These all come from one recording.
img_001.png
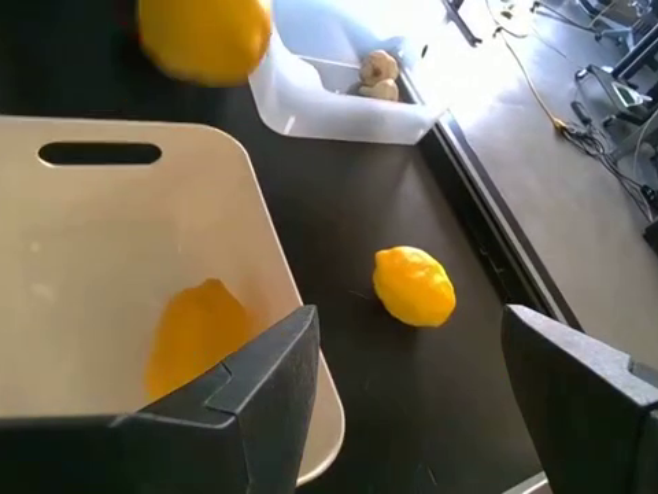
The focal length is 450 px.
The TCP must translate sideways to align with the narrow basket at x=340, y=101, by 1.6 inches left.
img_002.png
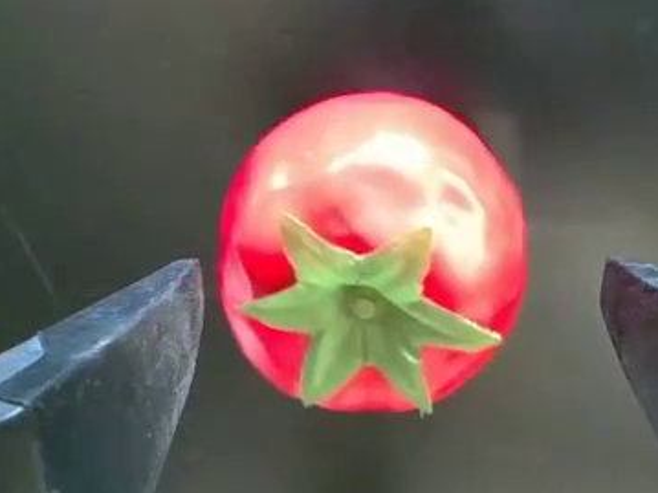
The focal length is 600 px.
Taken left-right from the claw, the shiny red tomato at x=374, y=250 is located 0.3 inches left.
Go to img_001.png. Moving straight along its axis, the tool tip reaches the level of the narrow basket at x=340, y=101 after 12.0 inches.
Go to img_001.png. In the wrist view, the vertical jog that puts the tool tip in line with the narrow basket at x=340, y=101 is 1.5 inches up.
